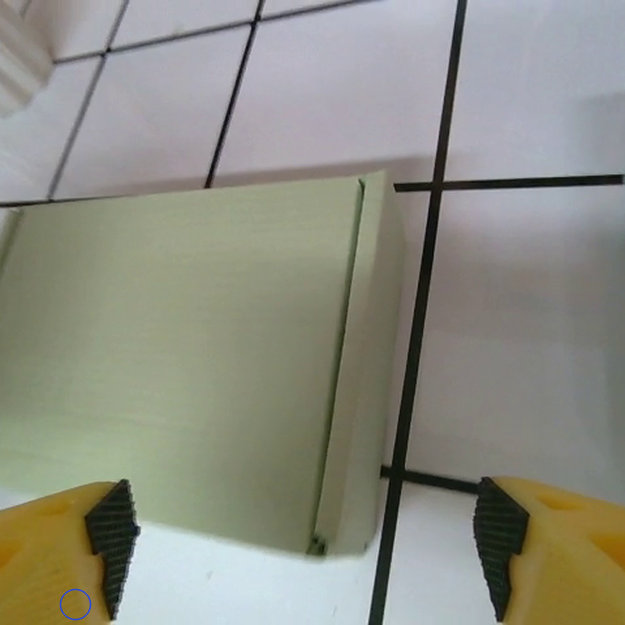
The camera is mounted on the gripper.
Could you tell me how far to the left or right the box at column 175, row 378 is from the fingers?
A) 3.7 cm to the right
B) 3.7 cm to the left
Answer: B
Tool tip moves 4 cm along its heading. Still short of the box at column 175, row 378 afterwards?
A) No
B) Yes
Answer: B
